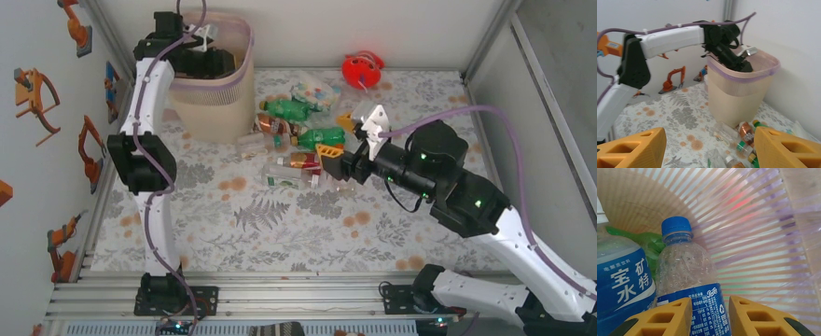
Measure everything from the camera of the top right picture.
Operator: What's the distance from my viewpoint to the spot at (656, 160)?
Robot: That's 8.0 cm.
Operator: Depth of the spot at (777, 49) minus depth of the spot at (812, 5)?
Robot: It's 15.4 cm farther away.
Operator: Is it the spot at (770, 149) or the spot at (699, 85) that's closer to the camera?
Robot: The spot at (770, 149) is closer.
